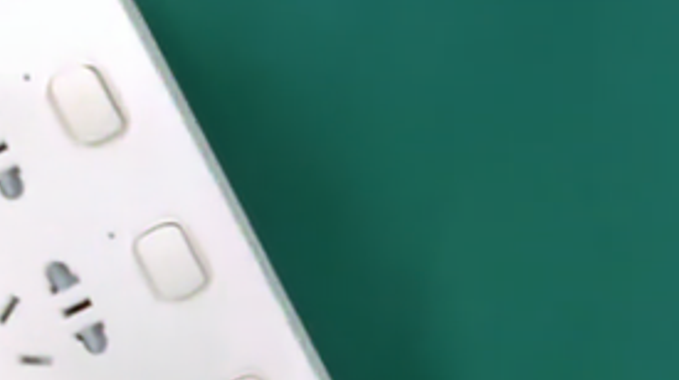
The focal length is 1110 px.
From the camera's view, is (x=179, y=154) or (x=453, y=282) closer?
(x=179, y=154)

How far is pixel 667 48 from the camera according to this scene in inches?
11.76

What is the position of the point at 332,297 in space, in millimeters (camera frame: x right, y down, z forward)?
(-2, 29, 301)

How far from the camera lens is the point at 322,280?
0.988 feet

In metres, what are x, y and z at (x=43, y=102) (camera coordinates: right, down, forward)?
(-0.070, -0.021, 0.277)

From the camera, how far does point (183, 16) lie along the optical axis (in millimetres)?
303

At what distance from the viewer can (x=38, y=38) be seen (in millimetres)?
277

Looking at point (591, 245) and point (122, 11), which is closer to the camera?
point (122, 11)

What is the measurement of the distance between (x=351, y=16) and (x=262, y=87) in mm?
31

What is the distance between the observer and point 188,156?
277 mm

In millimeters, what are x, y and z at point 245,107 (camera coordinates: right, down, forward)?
(-25, -22, 303)

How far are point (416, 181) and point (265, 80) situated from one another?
0.048 metres

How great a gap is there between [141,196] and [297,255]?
0.047 meters

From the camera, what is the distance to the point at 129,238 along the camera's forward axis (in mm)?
276

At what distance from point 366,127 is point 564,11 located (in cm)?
6.2

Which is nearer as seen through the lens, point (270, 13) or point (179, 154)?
point (179, 154)

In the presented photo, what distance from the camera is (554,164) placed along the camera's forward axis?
0.299 m

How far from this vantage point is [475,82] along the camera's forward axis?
30.0cm

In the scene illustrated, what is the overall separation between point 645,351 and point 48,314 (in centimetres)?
15.6

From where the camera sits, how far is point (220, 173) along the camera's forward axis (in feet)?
0.946
